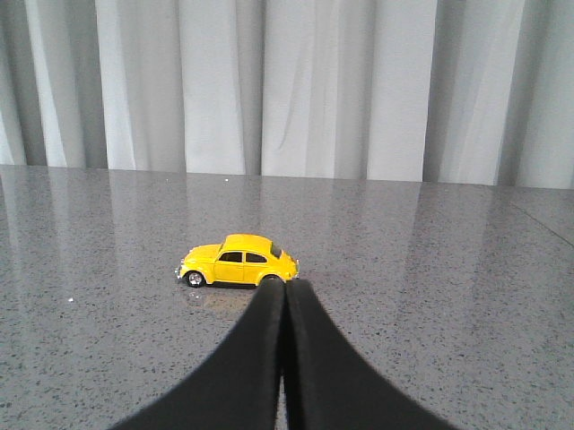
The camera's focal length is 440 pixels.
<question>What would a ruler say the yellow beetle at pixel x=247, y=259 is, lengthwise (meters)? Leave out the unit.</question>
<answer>0.100</answer>
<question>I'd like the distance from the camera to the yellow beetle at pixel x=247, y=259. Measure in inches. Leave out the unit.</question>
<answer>15.3</answer>
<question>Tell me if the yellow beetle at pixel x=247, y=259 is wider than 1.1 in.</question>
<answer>Yes</answer>
